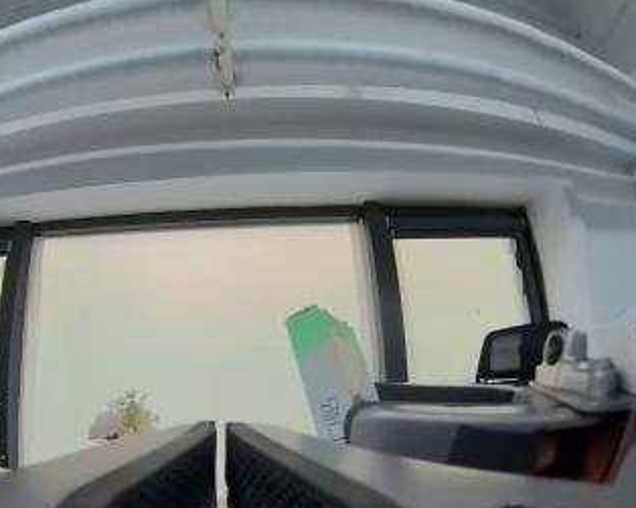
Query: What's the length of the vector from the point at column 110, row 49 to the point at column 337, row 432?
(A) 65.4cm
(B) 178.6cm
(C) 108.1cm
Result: (C)
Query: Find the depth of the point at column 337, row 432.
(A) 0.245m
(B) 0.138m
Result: (B)
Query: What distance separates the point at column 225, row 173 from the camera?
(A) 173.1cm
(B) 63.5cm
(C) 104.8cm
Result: (C)
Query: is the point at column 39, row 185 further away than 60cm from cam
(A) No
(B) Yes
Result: (B)
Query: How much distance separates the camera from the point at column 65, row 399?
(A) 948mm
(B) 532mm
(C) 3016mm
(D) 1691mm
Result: (A)
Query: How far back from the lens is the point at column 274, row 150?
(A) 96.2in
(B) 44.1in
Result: (B)
